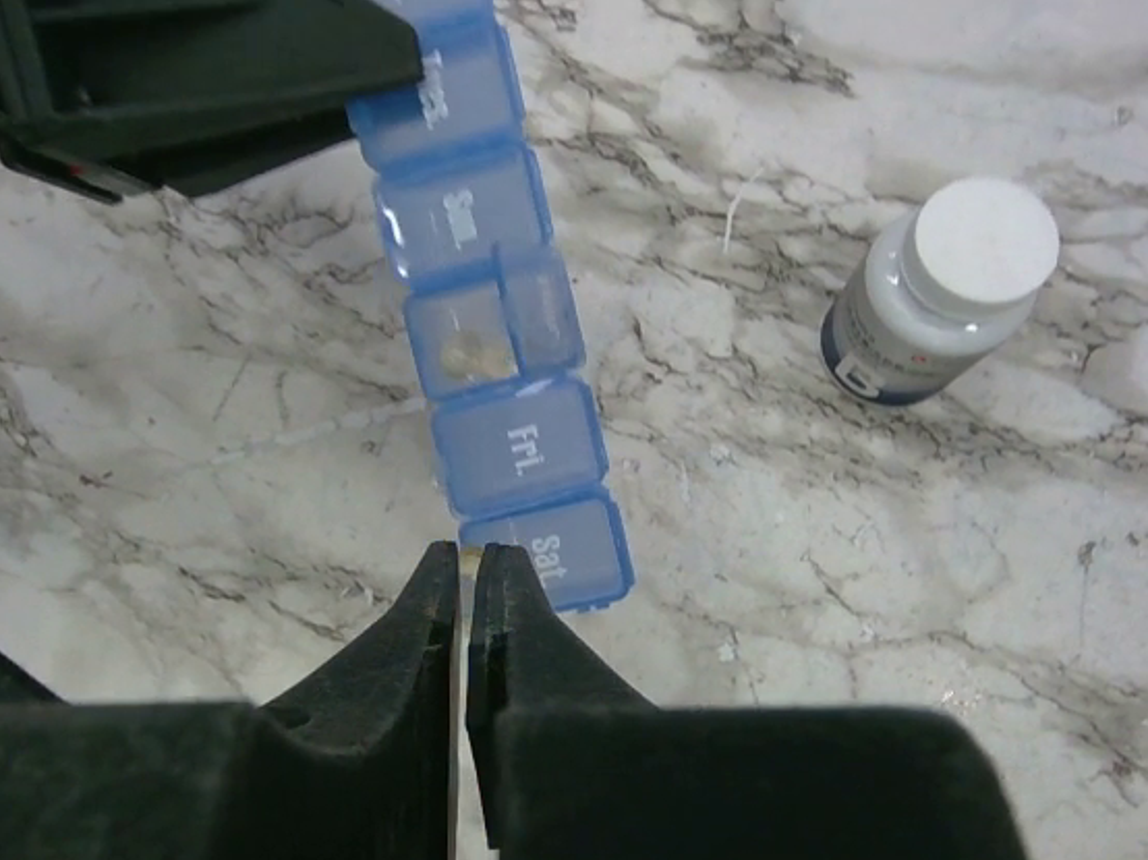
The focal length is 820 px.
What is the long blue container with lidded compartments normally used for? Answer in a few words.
organizing pills by day
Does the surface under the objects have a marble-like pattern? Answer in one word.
yes
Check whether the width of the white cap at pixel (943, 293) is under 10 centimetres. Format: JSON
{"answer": true}
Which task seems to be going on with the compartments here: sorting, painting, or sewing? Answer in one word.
sorting
